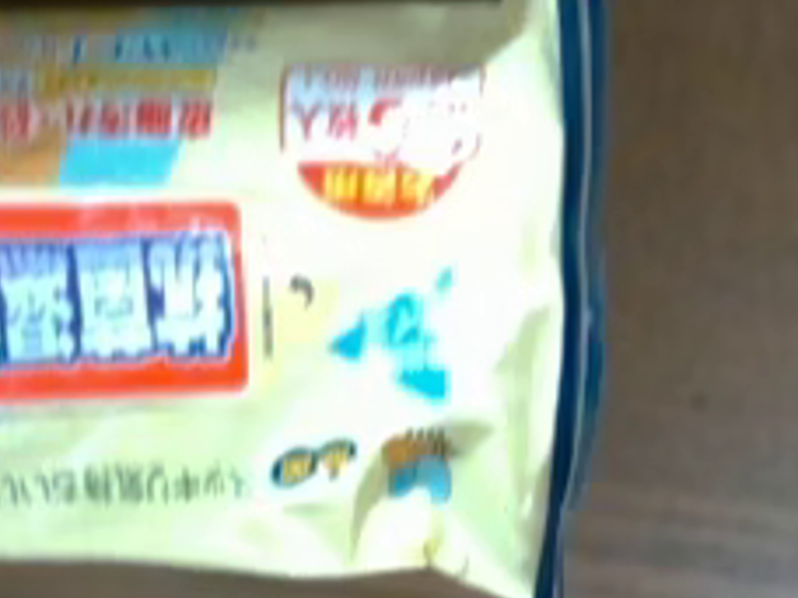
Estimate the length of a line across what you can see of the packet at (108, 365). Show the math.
Physical span ≈ 11.6 cm
Edge pixels: (108, 12), (108, 561)
Apparent span = 561 − 12 = 549 px
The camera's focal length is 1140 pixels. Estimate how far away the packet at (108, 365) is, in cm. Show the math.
Distance = focal length × physical span / apparent span = 1140 × 11.6 / 549 = 24.1 cm
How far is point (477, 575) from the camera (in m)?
0.25
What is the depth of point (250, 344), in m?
0.23
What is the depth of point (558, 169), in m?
0.23
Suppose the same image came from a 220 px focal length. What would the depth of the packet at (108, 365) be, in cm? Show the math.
Distance = focal length × physical span / apparent span = 220 × 11.6 / 549 = 4.6 cm
